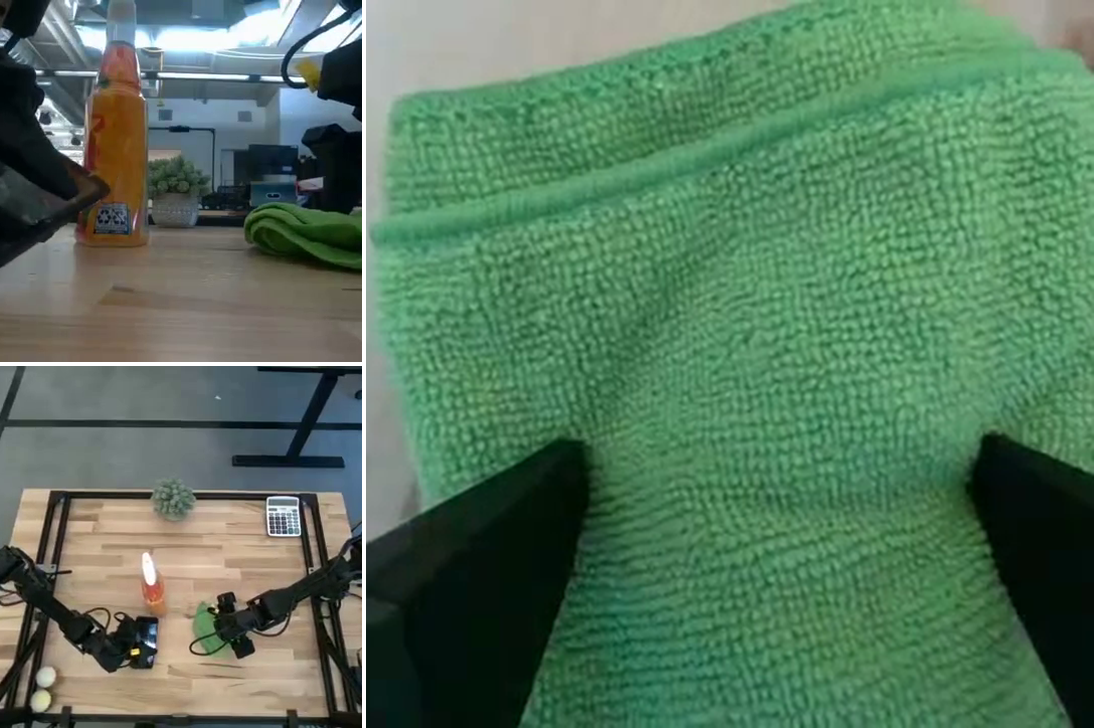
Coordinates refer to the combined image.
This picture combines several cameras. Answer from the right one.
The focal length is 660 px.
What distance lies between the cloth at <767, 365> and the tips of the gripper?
0.023 metres
